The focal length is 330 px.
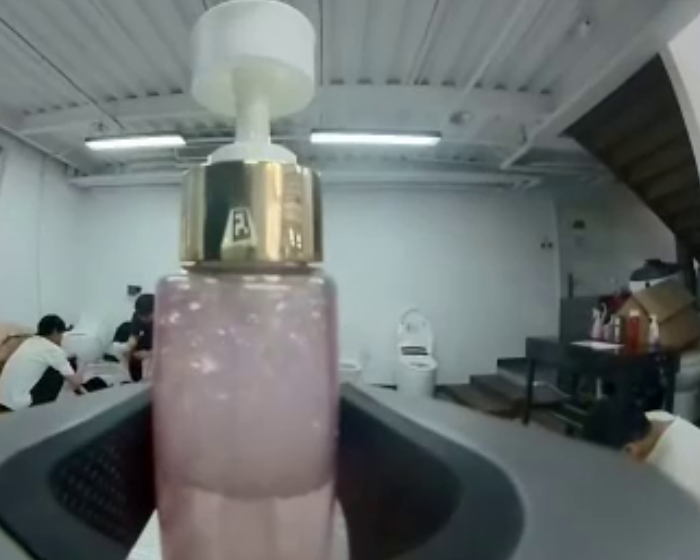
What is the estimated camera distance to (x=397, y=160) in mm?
3979

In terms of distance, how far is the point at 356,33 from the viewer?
189.8 cm

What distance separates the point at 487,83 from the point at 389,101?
2.882 ft

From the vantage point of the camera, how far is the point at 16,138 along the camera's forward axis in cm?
226.1

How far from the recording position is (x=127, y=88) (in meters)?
2.114

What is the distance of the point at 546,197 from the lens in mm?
4348

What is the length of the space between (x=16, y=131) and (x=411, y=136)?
4.072 meters

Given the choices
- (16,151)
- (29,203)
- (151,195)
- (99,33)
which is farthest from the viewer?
(151,195)

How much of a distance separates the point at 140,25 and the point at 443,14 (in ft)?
6.583

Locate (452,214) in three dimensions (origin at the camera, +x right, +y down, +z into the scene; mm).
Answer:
(1300, -787, 4184)

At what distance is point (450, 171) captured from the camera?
12.787ft

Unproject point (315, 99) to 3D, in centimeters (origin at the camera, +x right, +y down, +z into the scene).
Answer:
(-22.4, -146.2, 243.6)

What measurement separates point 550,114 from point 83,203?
18.531 ft

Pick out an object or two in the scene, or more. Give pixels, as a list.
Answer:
- bottle (243, 419)

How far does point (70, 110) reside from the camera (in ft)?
7.105

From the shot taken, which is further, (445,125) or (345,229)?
(345,229)

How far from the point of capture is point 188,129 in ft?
9.810

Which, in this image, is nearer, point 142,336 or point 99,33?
point 99,33
